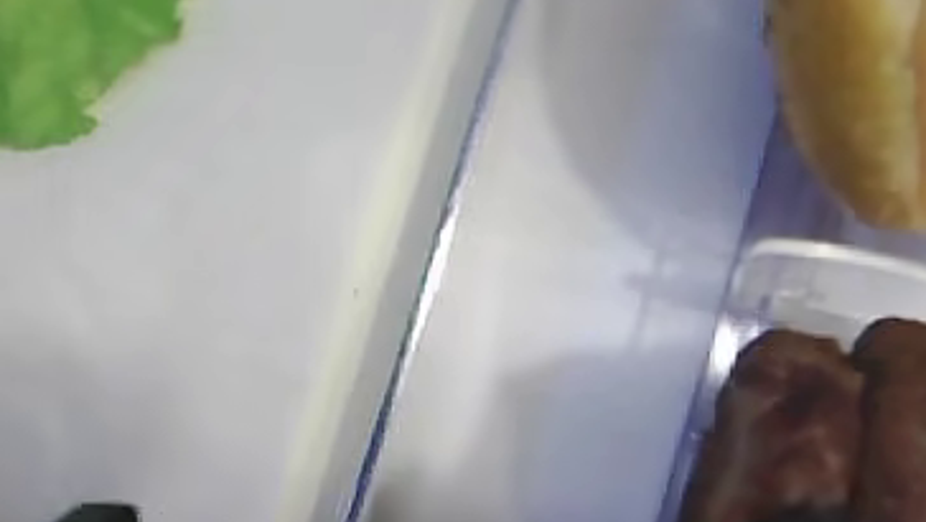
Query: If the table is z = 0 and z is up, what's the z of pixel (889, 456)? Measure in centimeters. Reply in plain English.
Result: Measured up from the table, pixel (889, 456) is at 9 cm.
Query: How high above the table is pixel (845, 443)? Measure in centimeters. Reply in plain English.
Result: Pixel (845, 443) is 9 cm above the table.
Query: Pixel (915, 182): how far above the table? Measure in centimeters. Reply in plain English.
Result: Relative to the table, the height of pixel (915, 182) is 6 cm.
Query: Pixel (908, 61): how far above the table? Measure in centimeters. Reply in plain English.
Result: Measured up from the table, pixel (908, 61) is at 8 cm.
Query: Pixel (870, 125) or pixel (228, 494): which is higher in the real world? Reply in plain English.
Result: Of pixel (870, 125) and pixel (228, 494), pixel (870, 125) is higher.
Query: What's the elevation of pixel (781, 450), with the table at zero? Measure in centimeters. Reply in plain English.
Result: Measured up from the table, pixel (781, 450) is at 9 cm.
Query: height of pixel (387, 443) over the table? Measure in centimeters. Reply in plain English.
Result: Relative to the table, the height of pixel (387, 443) is 0 cm.
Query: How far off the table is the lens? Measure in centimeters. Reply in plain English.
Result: The camera is 24 cm above the table.
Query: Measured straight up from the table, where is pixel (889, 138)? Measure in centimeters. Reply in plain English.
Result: Pixel (889, 138) is 7 cm above the table.
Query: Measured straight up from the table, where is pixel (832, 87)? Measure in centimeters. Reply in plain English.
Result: Measured up from the table, pixel (832, 87) is at 7 cm.
